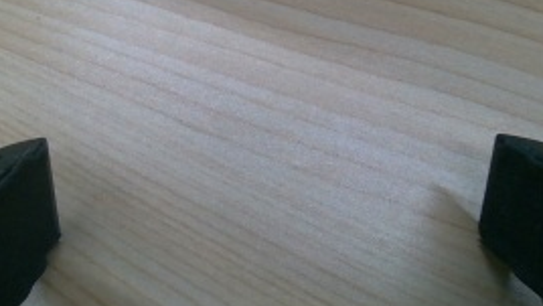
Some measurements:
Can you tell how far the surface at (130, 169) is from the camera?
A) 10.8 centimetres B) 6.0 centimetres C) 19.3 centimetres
A
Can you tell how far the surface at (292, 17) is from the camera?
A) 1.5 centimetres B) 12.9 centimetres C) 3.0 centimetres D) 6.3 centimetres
B
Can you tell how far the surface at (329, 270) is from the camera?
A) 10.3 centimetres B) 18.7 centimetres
A
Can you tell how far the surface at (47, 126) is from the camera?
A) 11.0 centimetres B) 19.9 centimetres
A
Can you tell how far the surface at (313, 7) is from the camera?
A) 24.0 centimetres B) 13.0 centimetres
B
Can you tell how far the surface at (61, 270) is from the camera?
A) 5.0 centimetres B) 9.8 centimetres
B
